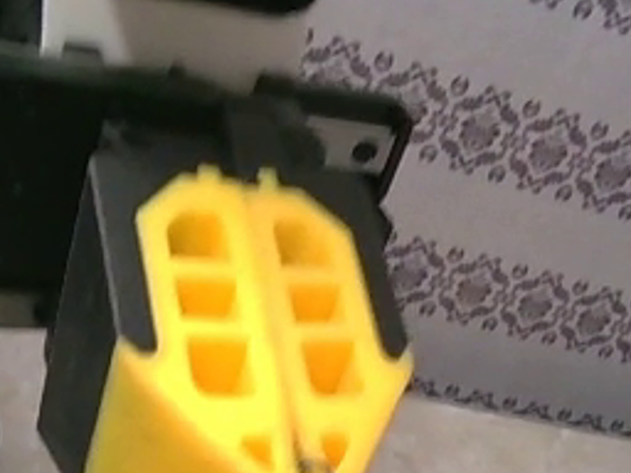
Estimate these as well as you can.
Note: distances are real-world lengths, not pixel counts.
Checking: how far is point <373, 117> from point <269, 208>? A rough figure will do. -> 5 centimetres
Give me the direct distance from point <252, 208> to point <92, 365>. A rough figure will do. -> 4 centimetres
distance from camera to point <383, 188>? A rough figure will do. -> 22 centimetres
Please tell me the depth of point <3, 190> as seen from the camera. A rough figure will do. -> 17 centimetres
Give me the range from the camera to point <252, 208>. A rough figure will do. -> 16 centimetres
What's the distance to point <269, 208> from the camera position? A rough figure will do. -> 17 centimetres
